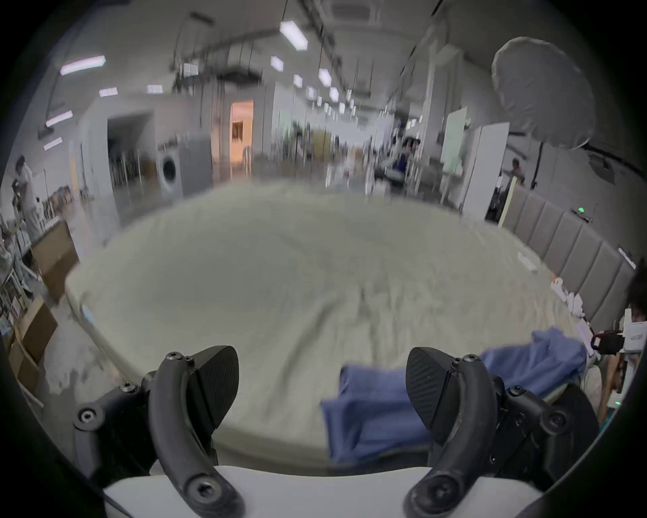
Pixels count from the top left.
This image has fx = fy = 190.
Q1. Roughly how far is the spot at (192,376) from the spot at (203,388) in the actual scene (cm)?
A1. 1.0 cm

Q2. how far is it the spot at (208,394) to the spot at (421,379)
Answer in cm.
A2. 10.8 cm

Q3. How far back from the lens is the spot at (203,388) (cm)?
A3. 6.0 cm

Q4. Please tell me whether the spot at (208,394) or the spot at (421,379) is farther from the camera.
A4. the spot at (421,379)

